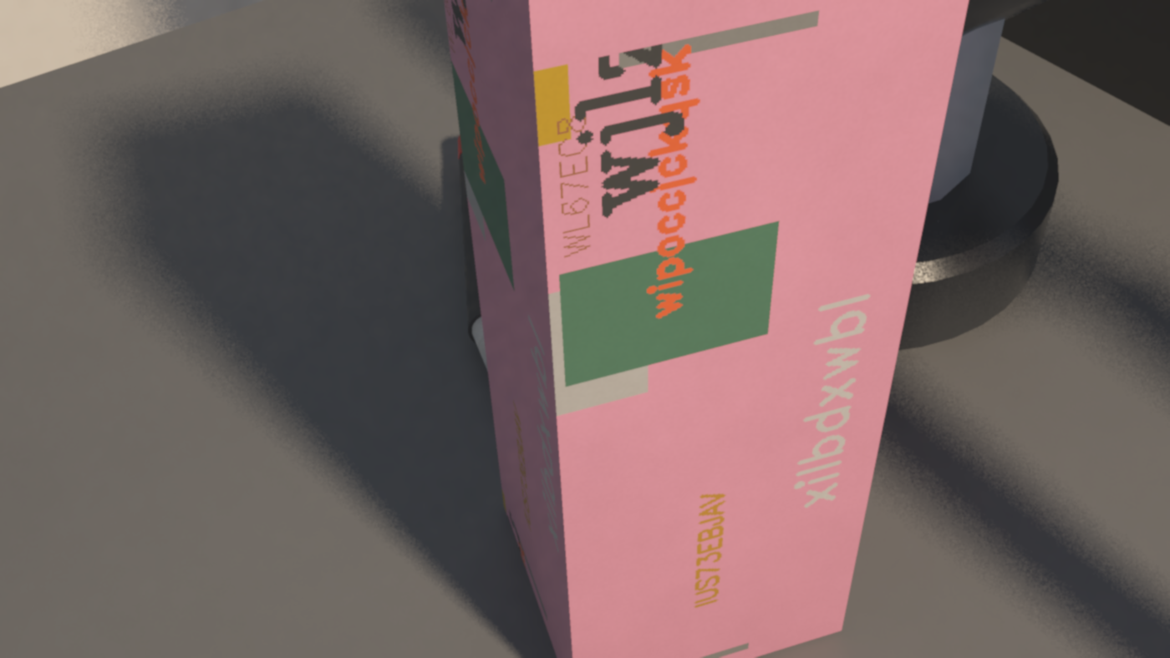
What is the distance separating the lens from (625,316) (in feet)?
0.768

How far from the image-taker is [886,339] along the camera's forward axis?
26.2 centimetres

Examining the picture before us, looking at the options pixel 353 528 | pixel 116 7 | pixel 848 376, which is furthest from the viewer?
pixel 116 7

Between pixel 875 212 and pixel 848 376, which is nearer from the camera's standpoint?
pixel 875 212

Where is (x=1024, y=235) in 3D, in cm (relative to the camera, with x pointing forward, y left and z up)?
(39.1, -12.5, 2.7)

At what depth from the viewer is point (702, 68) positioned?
0.202m

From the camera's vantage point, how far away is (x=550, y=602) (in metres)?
0.322

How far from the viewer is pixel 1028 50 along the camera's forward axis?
50.6 centimetres

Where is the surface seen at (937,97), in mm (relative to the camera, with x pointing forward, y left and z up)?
(221, -57, 37)

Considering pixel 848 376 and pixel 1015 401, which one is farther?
pixel 1015 401

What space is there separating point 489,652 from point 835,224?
15.8 centimetres

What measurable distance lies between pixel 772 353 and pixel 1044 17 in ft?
0.971

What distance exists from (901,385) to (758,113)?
20.1cm

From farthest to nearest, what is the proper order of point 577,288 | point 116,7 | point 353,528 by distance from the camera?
point 116,7 > point 353,528 > point 577,288

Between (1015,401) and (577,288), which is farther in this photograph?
(1015,401)

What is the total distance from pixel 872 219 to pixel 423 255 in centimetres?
22.6

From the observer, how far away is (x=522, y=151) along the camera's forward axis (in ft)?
0.707

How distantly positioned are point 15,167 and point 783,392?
0.324 meters

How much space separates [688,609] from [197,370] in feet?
0.580

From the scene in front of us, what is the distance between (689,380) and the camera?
0.826ft

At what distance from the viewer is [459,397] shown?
0.396 meters

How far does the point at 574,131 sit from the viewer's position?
202 mm

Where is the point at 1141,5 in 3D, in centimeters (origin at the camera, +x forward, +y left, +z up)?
(45.9, -18.6, 10.8)
